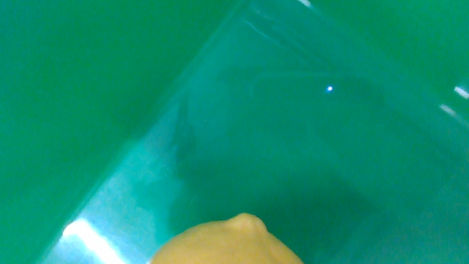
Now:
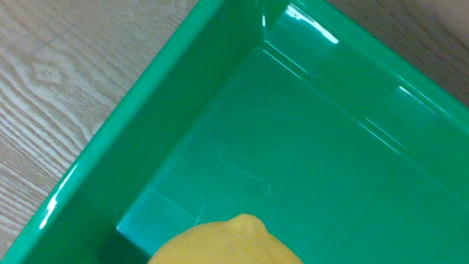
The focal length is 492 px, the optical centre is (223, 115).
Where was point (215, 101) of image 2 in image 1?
[167, 106]
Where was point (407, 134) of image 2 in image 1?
out of view
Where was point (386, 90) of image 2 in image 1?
out of view
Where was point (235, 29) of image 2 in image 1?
out of view
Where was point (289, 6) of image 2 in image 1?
out of view
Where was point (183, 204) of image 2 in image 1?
out of view
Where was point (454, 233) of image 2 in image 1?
out of view
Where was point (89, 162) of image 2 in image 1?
out of view
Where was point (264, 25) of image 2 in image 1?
out of view
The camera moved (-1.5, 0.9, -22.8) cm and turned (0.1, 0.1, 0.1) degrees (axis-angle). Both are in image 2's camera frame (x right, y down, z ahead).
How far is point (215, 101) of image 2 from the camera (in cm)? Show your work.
In image 1: (167, 106)
Lens distortion: small
Without the rotation = (167, 106) rotated by (-0.1, -0.1, -0.1) degrees = (166, 107)
Disparity in x = 166 - 215 = -49 px
Pixels from centre = 166 - 223 = -57 px
Depth = (focal length × move right - pixels from centre × move ahead) / disparity = (492 × (-1.5) - (-57) × (-22.8)) / (-49) = (-738 - 1299.6) / (-49) = -2037.6 / (-49) = 41.6 cm
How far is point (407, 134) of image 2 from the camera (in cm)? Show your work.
In image 1: out of view, so can't triangulate
Depth ≈ 37.2 cm
